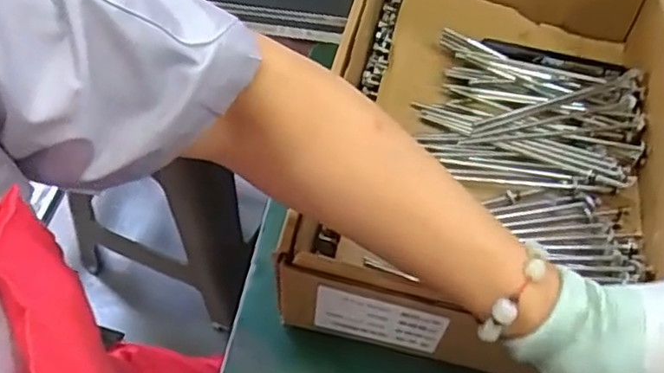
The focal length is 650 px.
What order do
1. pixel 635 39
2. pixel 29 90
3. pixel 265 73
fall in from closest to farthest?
pixel 29 90, pixel 265 73, pixel 635 39

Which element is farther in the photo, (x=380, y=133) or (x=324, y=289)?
(x=324, y=289)

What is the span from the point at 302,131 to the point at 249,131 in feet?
0.09

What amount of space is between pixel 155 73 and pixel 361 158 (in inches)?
4.20

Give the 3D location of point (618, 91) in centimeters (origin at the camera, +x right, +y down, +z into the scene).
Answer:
(24.4, -8.2, 55.7)

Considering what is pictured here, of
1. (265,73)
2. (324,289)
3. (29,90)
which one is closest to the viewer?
(29,90)

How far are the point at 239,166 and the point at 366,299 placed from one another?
115 millimetres

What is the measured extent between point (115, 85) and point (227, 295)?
0.88 m

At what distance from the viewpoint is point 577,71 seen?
574 millimetres

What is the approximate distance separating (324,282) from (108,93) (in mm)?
179

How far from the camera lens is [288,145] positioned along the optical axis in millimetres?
324

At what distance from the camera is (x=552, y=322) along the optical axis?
0.32 meters

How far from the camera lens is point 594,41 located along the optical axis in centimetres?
63.4

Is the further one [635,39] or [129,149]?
[635,39]

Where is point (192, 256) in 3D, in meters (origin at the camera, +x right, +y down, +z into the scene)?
(-0.232, 0.115, 1.084)

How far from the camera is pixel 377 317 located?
1.359 feet

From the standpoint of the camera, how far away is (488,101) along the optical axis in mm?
538

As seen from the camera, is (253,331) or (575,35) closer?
(253,331)

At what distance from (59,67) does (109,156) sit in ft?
0.18

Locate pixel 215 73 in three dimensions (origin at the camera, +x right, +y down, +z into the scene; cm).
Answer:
(-5.4, -5.3, 29.9)

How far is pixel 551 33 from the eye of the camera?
63.3 cm

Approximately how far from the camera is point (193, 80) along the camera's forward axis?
29.0 centimetres

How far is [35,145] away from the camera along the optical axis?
251 mm
